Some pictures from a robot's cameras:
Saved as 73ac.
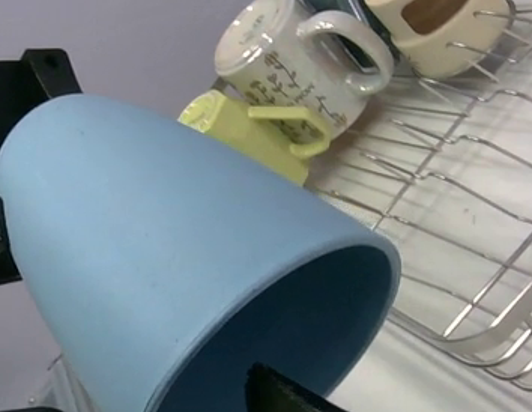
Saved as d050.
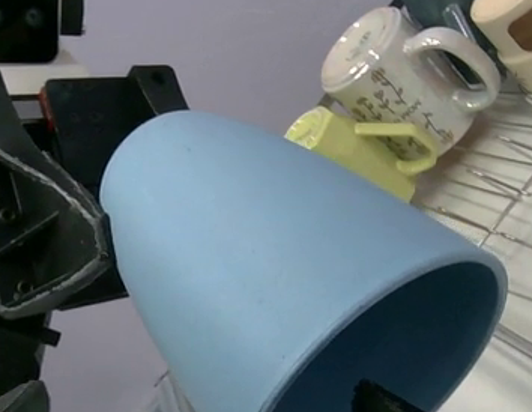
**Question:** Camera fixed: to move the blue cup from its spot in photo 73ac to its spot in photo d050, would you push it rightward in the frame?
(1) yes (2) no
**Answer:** 1

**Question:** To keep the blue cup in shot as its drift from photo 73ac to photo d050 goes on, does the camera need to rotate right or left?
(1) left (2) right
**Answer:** 2

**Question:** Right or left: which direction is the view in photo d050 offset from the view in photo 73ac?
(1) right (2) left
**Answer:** 2

